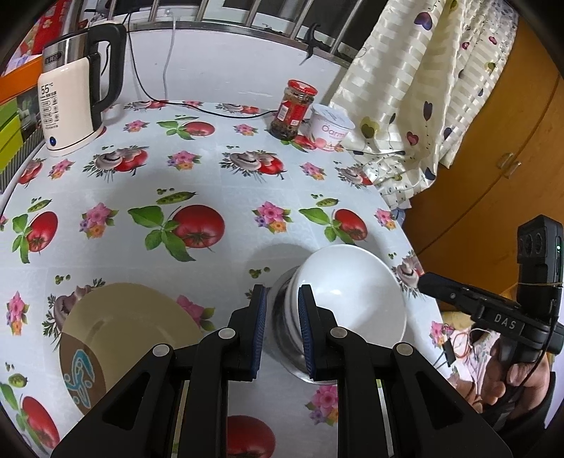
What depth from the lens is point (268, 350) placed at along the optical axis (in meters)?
0.201

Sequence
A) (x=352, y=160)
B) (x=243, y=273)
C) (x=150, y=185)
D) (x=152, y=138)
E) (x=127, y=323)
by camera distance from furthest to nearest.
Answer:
(x=352, y=160), (x=152, y=138), (x=150, y=185), (x=243, y=273), (x=127, y=323)

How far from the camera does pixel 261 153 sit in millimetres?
398

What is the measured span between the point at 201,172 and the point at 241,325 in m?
0.285

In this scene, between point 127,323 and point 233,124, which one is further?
point 233,124

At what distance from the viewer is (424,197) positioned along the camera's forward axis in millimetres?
910

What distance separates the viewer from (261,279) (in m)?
0.246

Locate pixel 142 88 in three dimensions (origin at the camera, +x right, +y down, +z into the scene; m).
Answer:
(-0.407, -0.437, 0.429)

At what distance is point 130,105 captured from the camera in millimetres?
370

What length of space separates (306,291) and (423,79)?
2.454ft

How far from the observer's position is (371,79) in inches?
19.25

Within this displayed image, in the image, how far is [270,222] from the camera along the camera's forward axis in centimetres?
30.1

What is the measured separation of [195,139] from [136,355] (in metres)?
0.366

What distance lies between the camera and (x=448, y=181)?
773 millimetres

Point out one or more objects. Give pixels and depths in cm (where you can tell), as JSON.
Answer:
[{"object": "round table", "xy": [106, 183], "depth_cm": 23.7}, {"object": "kettle", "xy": [71, 102]}]

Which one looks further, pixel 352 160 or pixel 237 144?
pixel 352 160

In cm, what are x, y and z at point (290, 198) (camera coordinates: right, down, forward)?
(1.7, -6.1, 34.5)

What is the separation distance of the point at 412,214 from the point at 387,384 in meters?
1.140
